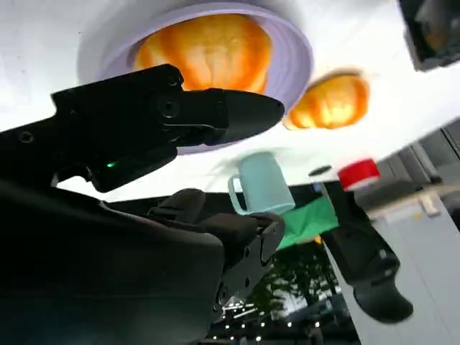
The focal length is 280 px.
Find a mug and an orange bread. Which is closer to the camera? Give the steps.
Mug: pixel (266, 190), depth ~ 44.6 cm
Orange bread: pixel (219, 50), depth ~ 18.5 cm
Compare the depths: 18.5 < 44.6
Closer: orange bread
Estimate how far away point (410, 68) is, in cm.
34.3
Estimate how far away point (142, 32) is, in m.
0.171
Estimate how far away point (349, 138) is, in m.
0.511
